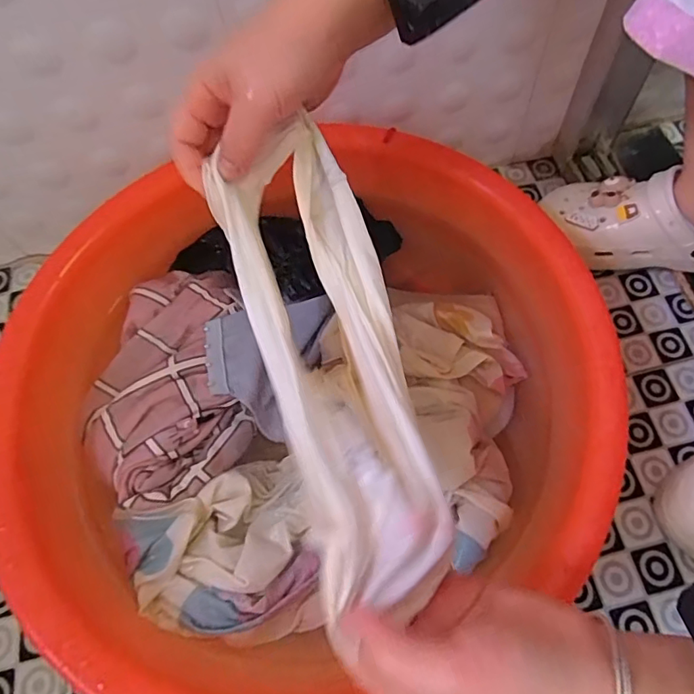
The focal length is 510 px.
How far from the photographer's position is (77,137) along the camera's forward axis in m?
0.464

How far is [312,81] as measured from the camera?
287mm

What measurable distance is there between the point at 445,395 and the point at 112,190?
1.267 ft

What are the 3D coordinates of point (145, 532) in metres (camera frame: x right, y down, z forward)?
(-0.146, 0.134, 0.397)

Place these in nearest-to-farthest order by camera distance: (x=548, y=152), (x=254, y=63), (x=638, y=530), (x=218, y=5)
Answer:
(x=254, y=63), (x=218, y=5), (x=638, y=530), (x=548, y=152)

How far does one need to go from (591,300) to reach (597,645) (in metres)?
0.241

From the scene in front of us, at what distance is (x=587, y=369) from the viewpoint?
14.23 inches

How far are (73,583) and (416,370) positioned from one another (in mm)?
282

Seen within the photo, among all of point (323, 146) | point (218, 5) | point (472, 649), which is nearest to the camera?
point (472, 649)

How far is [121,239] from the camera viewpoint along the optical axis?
1.496 ft

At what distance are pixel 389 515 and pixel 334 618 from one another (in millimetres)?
45

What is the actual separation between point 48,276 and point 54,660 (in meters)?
0.273

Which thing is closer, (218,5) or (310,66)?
(310,66)

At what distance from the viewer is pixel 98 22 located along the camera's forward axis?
379 millimetres

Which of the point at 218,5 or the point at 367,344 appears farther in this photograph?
the point at 218,5

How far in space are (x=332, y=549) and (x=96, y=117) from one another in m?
0.421

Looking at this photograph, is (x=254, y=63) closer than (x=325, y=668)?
Yes

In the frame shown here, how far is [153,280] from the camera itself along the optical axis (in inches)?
19.02

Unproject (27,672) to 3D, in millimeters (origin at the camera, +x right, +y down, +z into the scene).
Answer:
(-255, 259, 448)

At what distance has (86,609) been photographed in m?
0.352

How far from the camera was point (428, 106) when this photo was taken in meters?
0.510

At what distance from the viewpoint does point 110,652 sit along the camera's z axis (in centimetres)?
33.3

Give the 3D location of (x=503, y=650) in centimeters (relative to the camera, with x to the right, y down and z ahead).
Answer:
(5.8, 11.1, 19.5)
